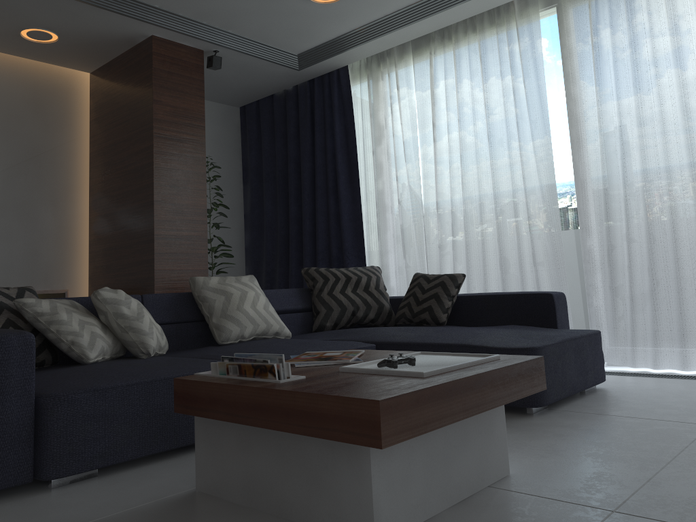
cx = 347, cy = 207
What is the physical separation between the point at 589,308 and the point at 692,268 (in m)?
0.70

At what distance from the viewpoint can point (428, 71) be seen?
489 cm

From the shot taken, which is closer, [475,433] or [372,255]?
[475,433]

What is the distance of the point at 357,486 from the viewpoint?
139cm

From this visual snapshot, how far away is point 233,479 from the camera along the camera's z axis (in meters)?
1.70

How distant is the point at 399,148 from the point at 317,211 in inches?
38.9

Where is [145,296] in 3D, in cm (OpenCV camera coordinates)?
(-108, 47, 318)

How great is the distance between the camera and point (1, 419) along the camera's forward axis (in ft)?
5.99

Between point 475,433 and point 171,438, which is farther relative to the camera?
point 171,438

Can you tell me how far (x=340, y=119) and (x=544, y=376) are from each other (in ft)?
12.7

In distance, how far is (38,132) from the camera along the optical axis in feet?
16.2

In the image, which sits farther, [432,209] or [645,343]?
[432,209]

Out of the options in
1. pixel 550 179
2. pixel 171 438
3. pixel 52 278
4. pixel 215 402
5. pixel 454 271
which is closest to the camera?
pixel 215 402

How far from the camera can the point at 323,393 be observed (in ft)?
4.55

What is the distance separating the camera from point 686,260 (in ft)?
11.5

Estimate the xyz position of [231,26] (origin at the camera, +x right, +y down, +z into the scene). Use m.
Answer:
(-0.87, -1.34, 4.46)

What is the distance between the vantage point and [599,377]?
3.05 metres

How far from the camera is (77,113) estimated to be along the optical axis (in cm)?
521

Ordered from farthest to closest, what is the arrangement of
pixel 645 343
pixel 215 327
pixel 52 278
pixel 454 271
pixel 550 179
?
pixel 52 278 → pixel 454 271 → pixel 550 179 → pixel 645 343 → pixel 215 327

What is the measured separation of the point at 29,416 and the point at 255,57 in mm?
3698

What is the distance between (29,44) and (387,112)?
285cm

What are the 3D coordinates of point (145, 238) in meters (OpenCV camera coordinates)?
(-1.49, 0.23, 4.40)

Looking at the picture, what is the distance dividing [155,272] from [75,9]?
1.88m
